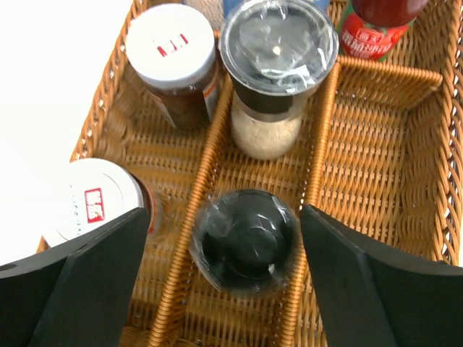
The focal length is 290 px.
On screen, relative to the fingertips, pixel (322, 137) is higher.
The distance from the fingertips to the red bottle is 18 cm.
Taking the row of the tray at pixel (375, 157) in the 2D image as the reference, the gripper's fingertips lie below it.
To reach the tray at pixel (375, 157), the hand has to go right.
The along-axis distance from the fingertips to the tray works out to 10 cm.
